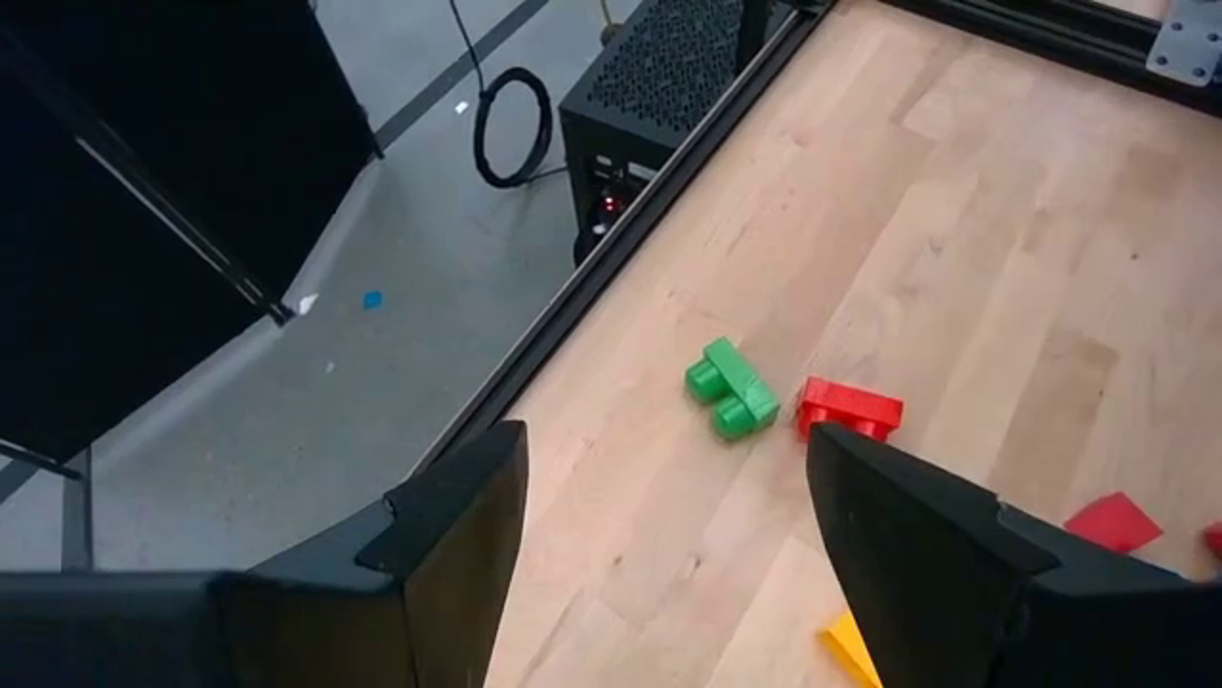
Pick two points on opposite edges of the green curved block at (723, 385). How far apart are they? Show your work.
Real size ≈ 6.1 cm
Edge pixels: (702, 360), (759, 429)
Size in pixels = √((759 − 702)² + (429 − 360)²) = 89 px
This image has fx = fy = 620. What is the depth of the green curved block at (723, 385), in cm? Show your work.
Depth = focal length × real size / size in pixels = 620 × 6.1 / 89 = 42.5 cm
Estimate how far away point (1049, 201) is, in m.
0.511
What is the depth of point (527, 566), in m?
0.400
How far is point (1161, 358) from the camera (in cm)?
44.6
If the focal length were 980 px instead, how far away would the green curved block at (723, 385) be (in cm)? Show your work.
Depth = focal length × real size / size in pixels = 980 × 6.1 / 89 = 67.2 cm
